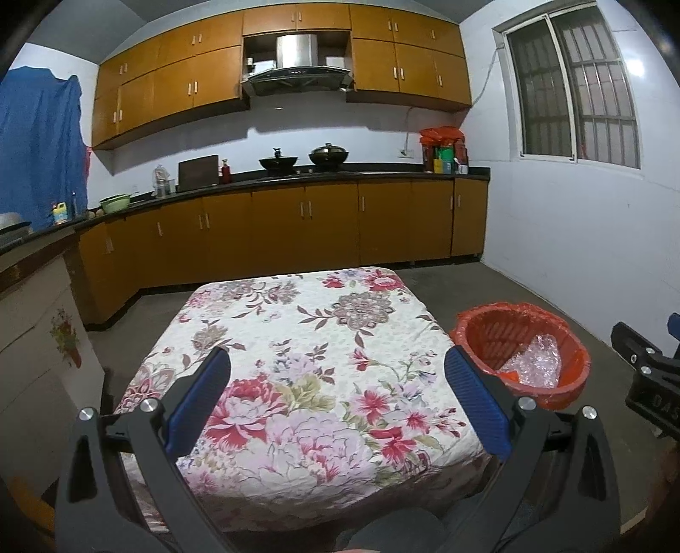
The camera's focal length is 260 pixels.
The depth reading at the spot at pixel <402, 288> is 2.0 feet.
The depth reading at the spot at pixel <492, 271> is 6.3 feet.
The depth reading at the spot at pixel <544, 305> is 4.4 feet.
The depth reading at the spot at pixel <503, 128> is 4.9 feet.
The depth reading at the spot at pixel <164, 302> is 5.5 feet.
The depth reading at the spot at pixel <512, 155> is 5.0 feet.
